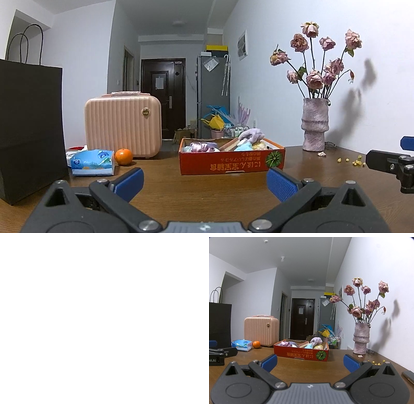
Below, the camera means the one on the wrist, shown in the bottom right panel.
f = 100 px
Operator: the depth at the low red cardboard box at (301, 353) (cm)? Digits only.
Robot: 55.5
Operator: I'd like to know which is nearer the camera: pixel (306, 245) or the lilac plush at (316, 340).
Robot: lilac plush at (316, 340)
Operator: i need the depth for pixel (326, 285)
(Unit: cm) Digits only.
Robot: 401.5
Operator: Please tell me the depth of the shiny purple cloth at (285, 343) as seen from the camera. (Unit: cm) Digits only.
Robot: 59.7
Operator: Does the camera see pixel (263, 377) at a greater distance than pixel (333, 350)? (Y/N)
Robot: N
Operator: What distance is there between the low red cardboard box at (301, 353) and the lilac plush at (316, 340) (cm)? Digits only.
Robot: 13.4
